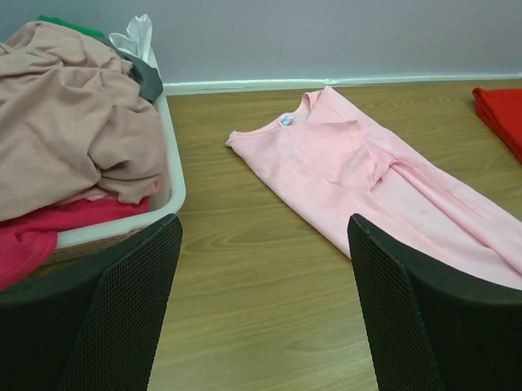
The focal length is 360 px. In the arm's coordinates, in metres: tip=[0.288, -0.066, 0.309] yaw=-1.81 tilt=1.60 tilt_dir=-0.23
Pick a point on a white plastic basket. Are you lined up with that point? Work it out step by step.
White plastic basket: at (76, 243)
Spot straight below the gripper: (237, 381)
Offset right in the image: about -0.162 m
Offset up in the image: about 0.088 m
Image right, in the arm's axes = (cos(yaw), sin(yaw)) = (cos(-1.81), sin(-1.81)) = (-0.237, -0.972)
Image up, in the arm's axes = (-sin(yaw), cos(yaw)) = (0.972, -0.237)
Move = offset right * image right + offset up * image up = -0.162 * (-0.237, -0.972) + 0.088 * (0.972, -0.237) = (0.124, 0.137) m
New position = tip + move = (0.288, -0.066) + (0.124, 0.137) = (0.412, 0.071) m
Distance to move = sqrt(0.124^2 + 0.137^2) = 0.185 m
Lined up (within 0.02 m)? 0.185 >= 0.02, so no
